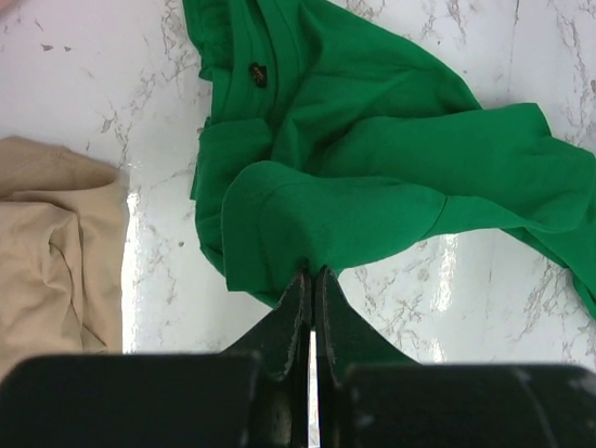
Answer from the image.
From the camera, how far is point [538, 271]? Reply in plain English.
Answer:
Roughly 44.3 centimetres.
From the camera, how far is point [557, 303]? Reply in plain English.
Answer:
Roughly 45.2 centimetres.
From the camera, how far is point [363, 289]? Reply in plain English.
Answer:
Roughly 39.5 centimetres.
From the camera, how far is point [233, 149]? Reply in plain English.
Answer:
Roughly 31.8 centimetres.
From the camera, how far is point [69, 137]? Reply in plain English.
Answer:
Roughly 32.9 centimetres.
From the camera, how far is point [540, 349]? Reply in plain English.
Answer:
Roughly 45.1 centimetres.
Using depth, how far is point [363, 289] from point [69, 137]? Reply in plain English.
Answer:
27.4 centimetres
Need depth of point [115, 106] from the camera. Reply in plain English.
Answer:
Estimated at 33.5 centimetres.
